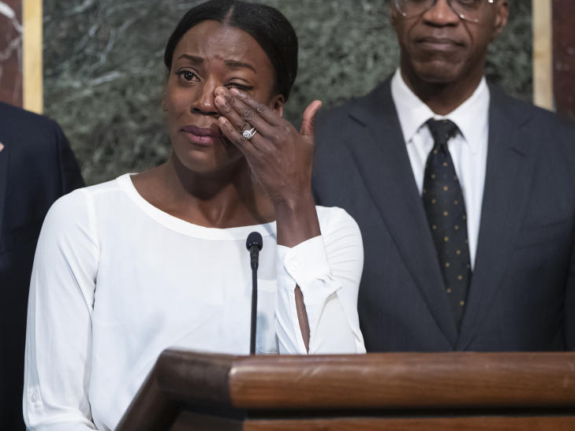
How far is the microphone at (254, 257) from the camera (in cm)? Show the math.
Opposite edges: (254, 231), (254, 354)
True size across the view: about 24.5 cm
Size in the image = 354 - 231 = 123 px
Focal length: about 1980 px
Depth = focal length * true size / size in the image = 1980 * 24.5 / 123 = 394.4 cm
